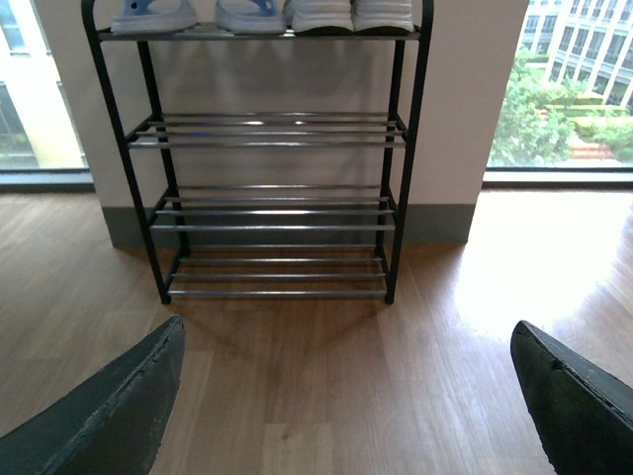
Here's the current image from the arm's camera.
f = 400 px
At what distance from the camera does the point at [27, 305] appear? Use mm. Just the number.
Answer:
914
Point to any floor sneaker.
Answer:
not in this picture
